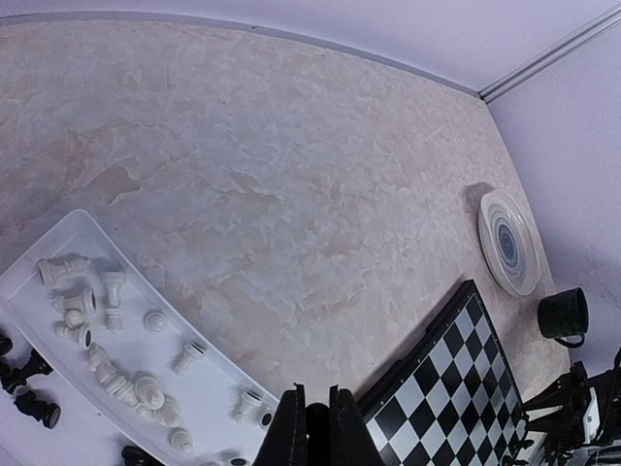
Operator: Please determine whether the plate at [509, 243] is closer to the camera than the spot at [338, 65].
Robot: No
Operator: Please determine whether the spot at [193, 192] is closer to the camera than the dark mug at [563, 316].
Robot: Yes
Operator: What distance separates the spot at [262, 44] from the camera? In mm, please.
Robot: 361 mm
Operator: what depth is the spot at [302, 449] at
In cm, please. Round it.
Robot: 7 cm
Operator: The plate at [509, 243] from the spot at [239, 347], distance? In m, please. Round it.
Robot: 0.49 m
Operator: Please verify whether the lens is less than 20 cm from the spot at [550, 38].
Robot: No
